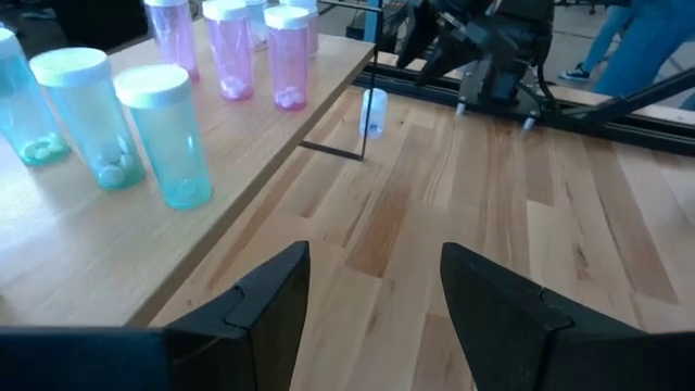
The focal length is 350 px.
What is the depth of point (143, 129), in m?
0.14
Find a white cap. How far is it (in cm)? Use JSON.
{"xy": [153, 86], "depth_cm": 13.1}
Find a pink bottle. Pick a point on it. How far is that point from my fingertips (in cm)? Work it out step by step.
Where the fingertips would meet: at (382, 259), depth ~ 11.0 cm
Pink bottle: at (228, 52), depth ~ 22.9 cm
Ahead = object depth - fingertip depth = 22.9 - 11.0 = 11.9 cm
Right of the fingertips ~ -8.9 cm
Down from the fingertips ~ -11.4 cm
Straight-line distance = sqrt(ahead**2 + right**2 + down**2) = sqrt(11.9**2 + (-8.9)**2 + (-11.4)**2) = 18.7 cm
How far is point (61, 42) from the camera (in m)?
2.60
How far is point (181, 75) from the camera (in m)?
0.14
